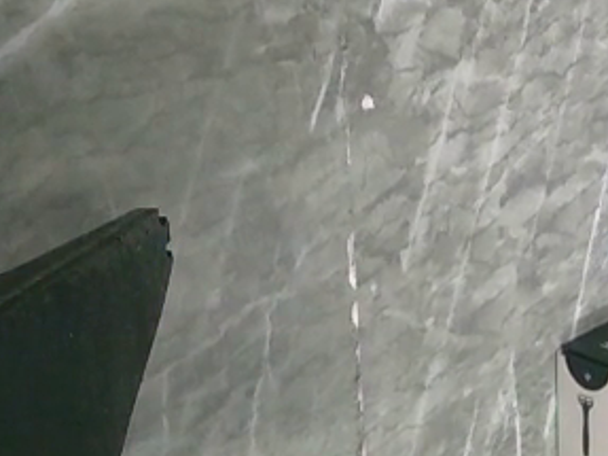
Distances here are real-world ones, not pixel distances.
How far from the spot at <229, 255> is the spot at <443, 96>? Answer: roughly 95 millimetres
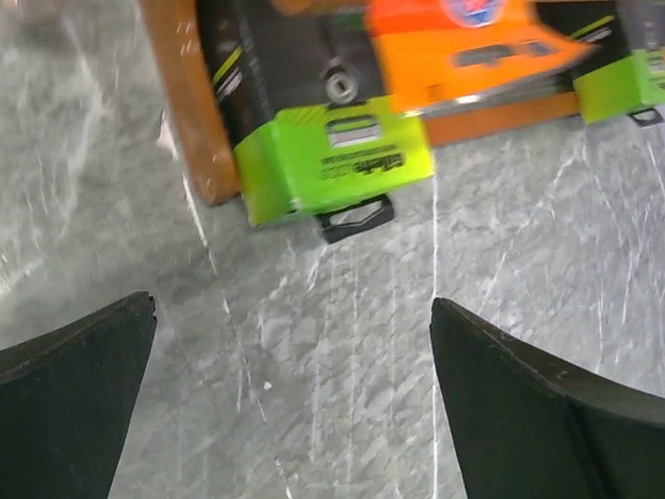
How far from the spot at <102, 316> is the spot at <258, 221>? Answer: roughly 151 millimetres
